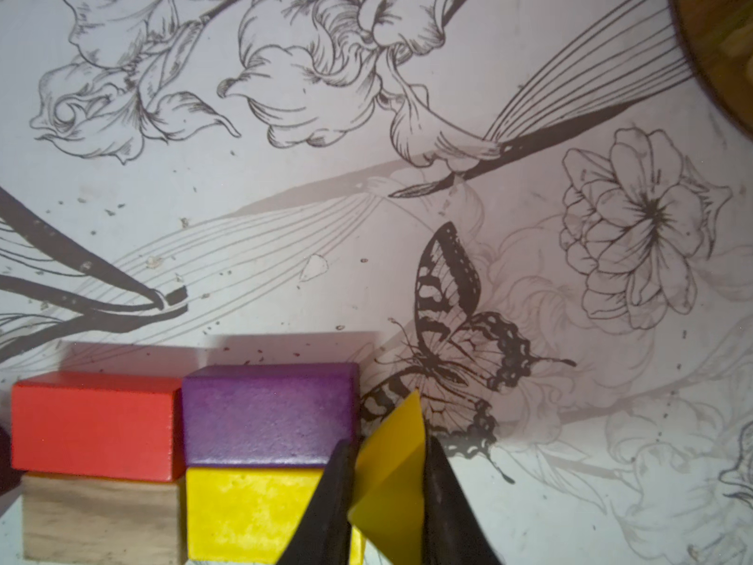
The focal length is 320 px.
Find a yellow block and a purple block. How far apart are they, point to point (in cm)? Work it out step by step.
Yellow block: at (245, 504), depth: about 10.7 cm
Purple block: at (264, 415), depth: about 10.7 cm
Difference in the image plane: about 3.0 cm
Depth difference = 10.7 - 10.7 = 0.0 cm
Distance = sqrt(difference in the image plane^2 + depth difference^2) = sqrt(3.0^2 + 0.0^2) = 3.0 cm
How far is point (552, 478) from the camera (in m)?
0.115
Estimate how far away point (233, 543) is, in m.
0.108
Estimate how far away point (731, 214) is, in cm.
10.9
